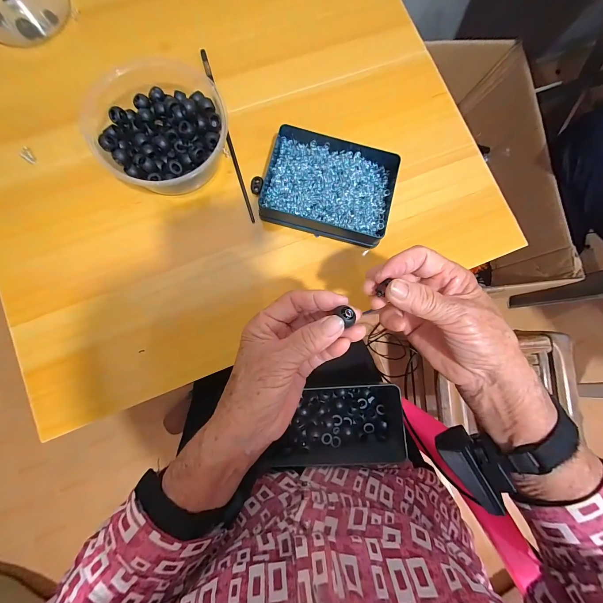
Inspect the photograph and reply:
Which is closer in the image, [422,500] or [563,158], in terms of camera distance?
[422,500]

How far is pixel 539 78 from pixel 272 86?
4.177 feet

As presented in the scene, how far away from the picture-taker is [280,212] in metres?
0.33

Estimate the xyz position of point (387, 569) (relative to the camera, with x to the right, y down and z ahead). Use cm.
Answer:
(6.5, 20.3, 21.3)

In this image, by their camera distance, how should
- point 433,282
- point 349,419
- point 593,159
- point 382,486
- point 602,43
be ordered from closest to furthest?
point 433,282, point 382,486, point 349,419, point 593,159, point 602,43

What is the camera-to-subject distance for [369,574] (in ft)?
0.69

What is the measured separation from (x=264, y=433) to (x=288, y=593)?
0.359ft

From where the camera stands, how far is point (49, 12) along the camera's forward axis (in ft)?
1.17

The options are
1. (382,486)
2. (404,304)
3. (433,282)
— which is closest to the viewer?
(404,304)

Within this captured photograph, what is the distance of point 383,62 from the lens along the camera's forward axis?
374 millimetres

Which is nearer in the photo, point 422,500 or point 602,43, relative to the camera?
point 422,500

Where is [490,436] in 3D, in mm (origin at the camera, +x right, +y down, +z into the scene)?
(166, 118, 246)

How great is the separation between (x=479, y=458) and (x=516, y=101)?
76.3 centimetres

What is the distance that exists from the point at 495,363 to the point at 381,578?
0.586 feet

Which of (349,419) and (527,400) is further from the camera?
(349,419)

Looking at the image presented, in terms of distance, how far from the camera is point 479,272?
740 millimetres

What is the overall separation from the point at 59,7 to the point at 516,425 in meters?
0.69

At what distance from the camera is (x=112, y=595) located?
0.21 metres

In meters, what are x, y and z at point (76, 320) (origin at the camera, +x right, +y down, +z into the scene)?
(-0.241, 0.020, 0.302)

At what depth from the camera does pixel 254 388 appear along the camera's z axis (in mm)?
200

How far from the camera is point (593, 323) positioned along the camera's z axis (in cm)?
87.4

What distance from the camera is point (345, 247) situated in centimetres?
34.3

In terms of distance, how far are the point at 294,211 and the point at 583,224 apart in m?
0.71
